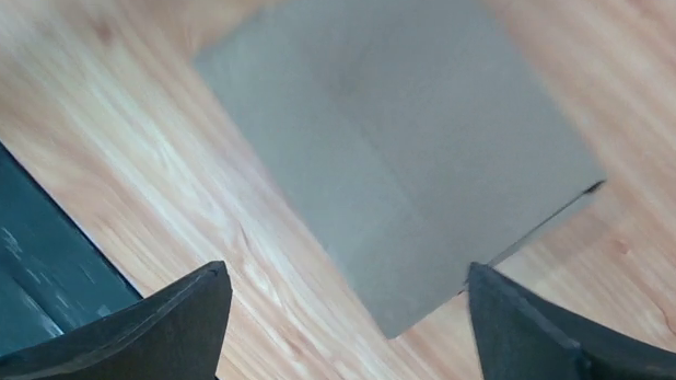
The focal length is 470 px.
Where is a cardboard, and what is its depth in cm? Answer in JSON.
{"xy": [424, 154], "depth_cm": 22.7}
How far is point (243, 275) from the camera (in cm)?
32.6
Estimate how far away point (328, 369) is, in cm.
32.3
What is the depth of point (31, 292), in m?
0.346
